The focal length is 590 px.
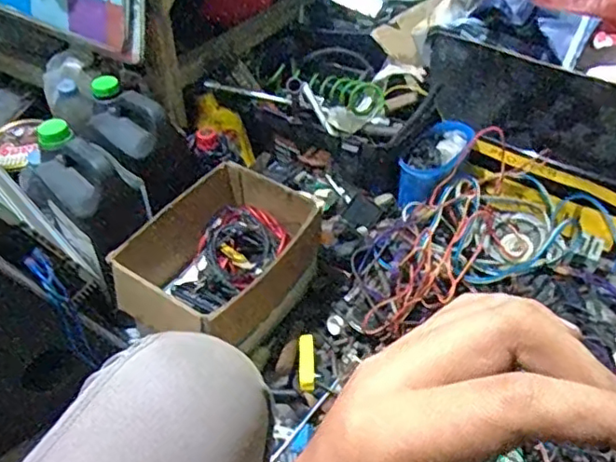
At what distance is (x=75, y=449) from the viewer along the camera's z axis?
0.339 metres

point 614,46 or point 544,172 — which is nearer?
point 614,46

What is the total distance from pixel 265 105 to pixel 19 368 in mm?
663

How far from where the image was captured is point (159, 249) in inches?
37.88

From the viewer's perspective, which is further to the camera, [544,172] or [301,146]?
[301,146]

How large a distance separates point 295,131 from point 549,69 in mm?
454

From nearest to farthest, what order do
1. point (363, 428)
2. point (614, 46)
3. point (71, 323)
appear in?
point (363, 428)
point (71, 323)
point (614, 46)

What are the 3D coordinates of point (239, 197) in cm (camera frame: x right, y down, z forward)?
(-11.8, -5.9, 102.1)

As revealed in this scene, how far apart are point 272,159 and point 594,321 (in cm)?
66.6

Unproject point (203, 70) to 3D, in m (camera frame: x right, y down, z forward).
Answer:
(-0.210, -0.323, 1.182)

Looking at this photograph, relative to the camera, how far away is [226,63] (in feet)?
4.014

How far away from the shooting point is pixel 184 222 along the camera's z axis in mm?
977

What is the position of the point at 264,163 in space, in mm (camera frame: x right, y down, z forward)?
(-92, -142, 1239)

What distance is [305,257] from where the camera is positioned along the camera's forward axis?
3.064 ft

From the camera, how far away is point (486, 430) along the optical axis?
0.565ft

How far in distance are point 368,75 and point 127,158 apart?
0.524m

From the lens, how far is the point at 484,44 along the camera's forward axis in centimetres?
102.8

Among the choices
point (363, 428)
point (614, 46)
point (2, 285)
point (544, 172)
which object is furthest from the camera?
point (544, 172)

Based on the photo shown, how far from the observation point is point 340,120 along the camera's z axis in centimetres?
113.5

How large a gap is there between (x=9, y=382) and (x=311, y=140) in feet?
2.210

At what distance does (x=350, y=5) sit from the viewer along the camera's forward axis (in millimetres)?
1289

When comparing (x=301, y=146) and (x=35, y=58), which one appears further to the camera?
(x=35, y=58)

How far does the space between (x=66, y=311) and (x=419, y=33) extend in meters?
0.776
